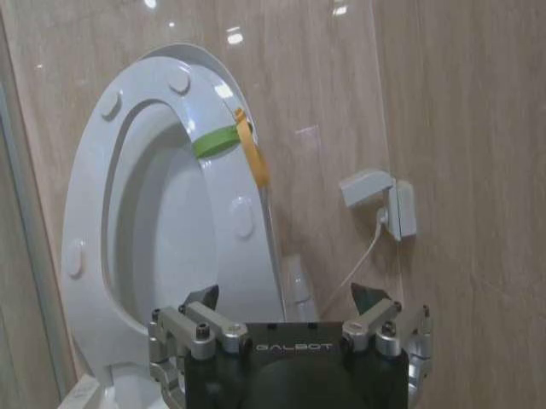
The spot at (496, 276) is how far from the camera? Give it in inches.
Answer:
13.5 in
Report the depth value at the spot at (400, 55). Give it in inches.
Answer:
20.7 in
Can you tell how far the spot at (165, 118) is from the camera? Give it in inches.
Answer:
18.3 in
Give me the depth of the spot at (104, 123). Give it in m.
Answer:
0.453 m
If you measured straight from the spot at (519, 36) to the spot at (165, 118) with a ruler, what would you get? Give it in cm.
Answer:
46.9 cm
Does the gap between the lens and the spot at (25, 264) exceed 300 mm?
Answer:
yes
